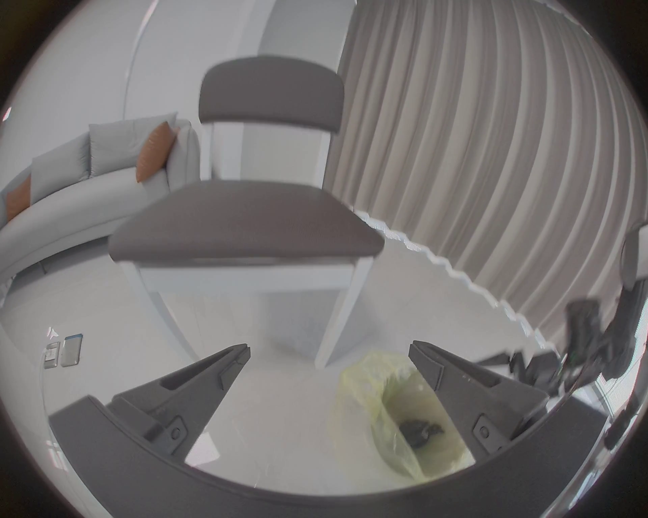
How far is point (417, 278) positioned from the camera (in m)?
0.63

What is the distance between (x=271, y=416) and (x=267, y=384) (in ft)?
0.25

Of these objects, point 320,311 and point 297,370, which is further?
point 320,311

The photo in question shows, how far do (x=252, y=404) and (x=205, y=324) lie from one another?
254 millimetres

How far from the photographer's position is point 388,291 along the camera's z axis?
1.888 feet

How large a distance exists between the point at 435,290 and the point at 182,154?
1344 millimetres

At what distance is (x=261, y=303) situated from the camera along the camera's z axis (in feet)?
1.62

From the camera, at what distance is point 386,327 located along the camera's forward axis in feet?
1.61

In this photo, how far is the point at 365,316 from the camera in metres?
0.51

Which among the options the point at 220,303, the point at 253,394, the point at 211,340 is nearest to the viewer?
the point at 253,394

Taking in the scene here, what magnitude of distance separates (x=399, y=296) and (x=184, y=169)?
1.20 meters

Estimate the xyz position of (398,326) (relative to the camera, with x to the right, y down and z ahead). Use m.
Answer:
(0.231, 0.206, 0.497)

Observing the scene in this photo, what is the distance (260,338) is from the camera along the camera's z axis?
42.8 cm

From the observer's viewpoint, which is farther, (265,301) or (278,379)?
(265,301)

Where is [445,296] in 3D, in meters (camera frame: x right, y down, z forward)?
(0.472, 0.142, 0.587)

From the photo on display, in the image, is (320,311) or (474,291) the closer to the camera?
(320,311)

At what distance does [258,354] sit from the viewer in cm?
40.0

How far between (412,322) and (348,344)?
9.11 inches

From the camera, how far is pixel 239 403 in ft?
1.03

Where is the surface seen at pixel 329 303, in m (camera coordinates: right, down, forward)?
(0.018, 0.131, 0.521)

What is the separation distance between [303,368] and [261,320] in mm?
175

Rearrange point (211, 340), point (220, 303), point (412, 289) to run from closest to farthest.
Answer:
point (211, 340) → point (220, 303) → point (412, 289)

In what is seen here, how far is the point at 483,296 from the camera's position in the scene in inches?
23.91
